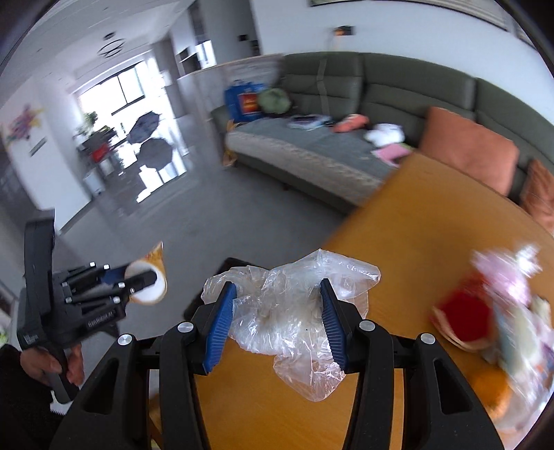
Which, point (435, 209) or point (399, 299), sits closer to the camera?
point (399, 299)

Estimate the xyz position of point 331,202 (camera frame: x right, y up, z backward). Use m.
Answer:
(0.285, 0.163, -1.089)

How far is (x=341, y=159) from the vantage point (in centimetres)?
91.1

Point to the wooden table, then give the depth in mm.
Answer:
(416, 225), 287 mm

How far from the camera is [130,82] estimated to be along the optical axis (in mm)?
3234

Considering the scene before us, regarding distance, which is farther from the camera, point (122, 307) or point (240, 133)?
point (240, 133)

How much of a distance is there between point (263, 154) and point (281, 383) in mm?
1246

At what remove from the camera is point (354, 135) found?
107.8cm

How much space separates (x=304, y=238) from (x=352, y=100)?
984 millimetres

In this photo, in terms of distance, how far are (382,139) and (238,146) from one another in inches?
38.09

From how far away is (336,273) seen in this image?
0.447ft

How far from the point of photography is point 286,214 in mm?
1341

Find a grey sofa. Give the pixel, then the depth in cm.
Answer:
[312,152], 99.0 cm

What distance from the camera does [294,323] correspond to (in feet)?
0.379

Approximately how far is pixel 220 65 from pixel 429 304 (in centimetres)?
190.4

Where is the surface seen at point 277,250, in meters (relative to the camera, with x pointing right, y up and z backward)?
(0.002, -0.093, -1.165)

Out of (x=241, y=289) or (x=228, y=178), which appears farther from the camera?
(x=228, y=178)

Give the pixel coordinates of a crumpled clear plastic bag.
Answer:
[294, 318]

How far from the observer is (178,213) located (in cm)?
157.8

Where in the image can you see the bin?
(225, 267)

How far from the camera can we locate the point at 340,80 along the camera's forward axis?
1.139m
